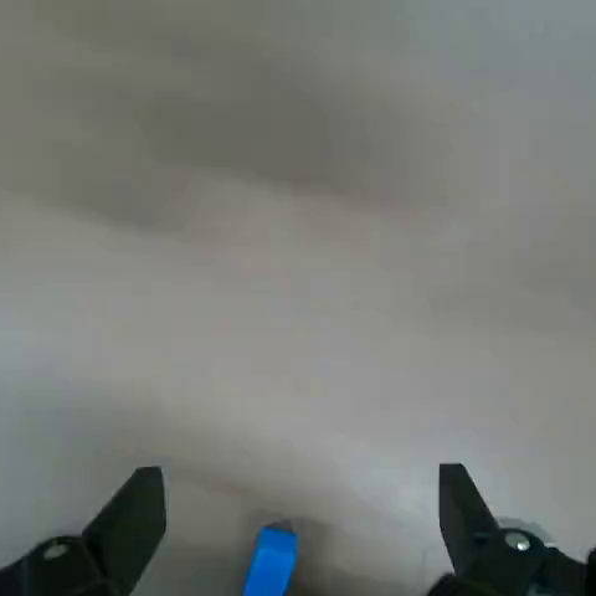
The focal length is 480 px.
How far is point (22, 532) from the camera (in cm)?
25.7
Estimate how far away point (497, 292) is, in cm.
24.6
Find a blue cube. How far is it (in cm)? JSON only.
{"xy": [271, 559], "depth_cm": 23.9}
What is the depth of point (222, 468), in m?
0.257
